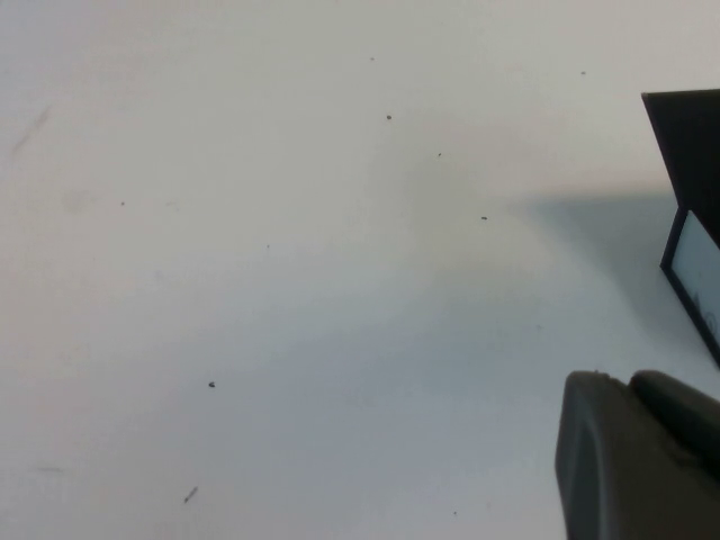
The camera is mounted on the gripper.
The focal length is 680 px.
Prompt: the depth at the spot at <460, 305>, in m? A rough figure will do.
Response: 0.31

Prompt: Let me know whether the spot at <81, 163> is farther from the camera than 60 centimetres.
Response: no

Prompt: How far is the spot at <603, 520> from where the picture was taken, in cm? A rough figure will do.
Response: 7

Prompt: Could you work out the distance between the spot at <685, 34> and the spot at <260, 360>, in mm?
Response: 386

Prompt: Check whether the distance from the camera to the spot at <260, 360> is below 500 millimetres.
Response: yes

